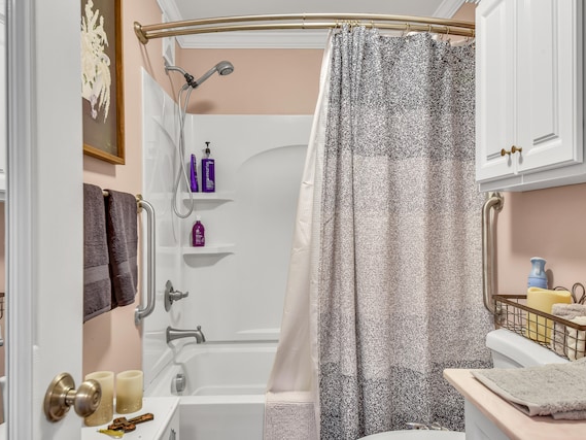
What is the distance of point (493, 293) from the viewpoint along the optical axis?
189cm

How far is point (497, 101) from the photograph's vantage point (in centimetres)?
142

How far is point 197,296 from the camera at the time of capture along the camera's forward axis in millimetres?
2889

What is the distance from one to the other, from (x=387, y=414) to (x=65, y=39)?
1.71m

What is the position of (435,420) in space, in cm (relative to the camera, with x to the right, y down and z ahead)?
(61, 86, 181)

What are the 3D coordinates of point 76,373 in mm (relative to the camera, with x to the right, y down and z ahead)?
(-382, 271, 728)

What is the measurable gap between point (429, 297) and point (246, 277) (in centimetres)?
144

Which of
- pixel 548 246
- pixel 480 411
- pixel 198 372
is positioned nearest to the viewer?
pixel 480 411

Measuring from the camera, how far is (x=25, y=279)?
0.59 m

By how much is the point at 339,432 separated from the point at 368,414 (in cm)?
14

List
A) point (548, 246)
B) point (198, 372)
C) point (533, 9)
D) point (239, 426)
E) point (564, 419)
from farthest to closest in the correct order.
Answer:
point (198, 372)
point (239, 426)
point (548, 246)
point (533, 9)
point (564, 419)

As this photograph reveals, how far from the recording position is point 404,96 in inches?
71.8

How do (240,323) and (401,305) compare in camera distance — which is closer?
(401,305)

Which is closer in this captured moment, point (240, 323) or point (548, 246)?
point (548, 246)

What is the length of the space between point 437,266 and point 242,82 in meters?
1.85

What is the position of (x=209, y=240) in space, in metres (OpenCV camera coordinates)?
(-0.59, 0.15, 2.95)

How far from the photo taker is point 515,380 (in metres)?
0.86

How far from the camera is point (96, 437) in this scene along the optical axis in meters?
1.12

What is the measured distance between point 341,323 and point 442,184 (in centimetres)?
75

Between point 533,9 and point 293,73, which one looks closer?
point 533,9

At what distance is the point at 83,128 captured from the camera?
4.51 ft

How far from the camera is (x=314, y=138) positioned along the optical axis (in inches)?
70.2

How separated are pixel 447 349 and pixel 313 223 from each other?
82cm
